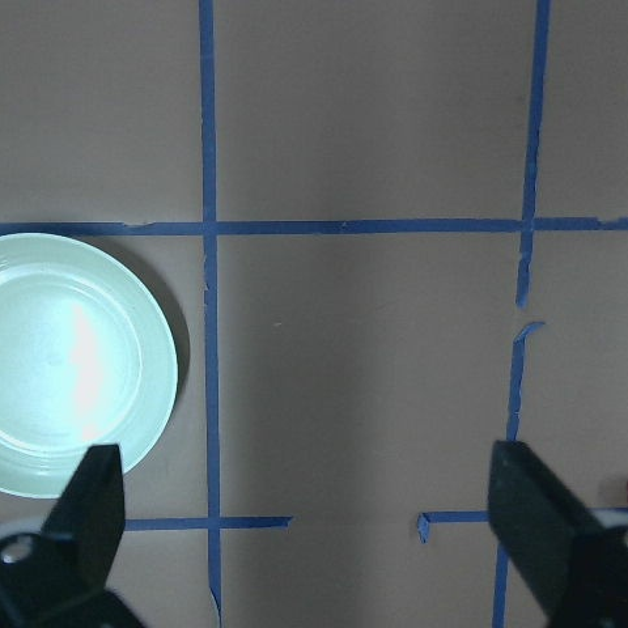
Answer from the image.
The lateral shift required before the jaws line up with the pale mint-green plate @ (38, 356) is 19 cm to the left.
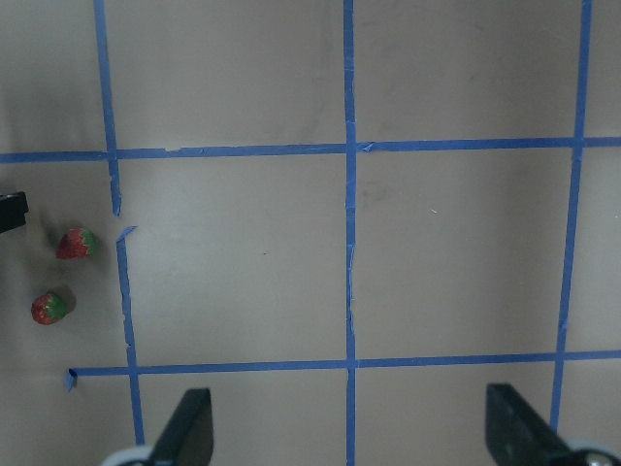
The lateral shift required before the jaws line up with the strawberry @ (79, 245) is 25 cm to the left.
